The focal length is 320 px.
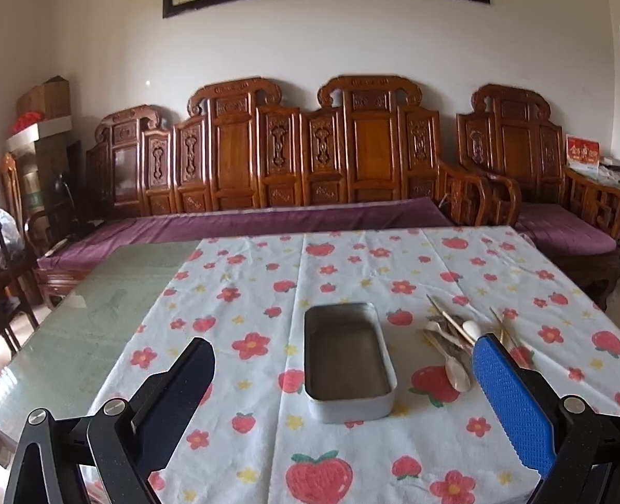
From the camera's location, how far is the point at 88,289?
29.54 inches

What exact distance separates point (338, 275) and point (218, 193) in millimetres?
1090

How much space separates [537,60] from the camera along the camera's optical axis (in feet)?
4.039

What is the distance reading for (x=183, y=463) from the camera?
0.331m

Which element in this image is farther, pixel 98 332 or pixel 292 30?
pixel 292 30

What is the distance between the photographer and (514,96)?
4.308ft

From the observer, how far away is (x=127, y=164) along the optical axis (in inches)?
63.83

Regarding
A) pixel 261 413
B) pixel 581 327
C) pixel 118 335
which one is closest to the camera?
pixel 261 413

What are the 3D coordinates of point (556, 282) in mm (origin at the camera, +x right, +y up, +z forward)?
(595, -76, 603)

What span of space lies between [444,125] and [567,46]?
3.491 ft

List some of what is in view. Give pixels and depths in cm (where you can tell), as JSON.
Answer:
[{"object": "glass-topped table", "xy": [80, 337]}, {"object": "strawberry tablecloth", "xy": [324, 462], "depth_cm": 33.4}, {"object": "empty rectangular metal tin", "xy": [348, 363], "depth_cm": 48.6}]

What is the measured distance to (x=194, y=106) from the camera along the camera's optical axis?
1.507 metres

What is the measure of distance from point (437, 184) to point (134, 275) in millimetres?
1377

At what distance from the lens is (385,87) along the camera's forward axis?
4.580 ft

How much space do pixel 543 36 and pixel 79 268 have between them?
2.737 meters

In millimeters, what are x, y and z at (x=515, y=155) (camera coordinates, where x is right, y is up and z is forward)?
(1096, 525, 1401)

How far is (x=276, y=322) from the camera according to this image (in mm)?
601

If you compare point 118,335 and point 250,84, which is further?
point 250,84
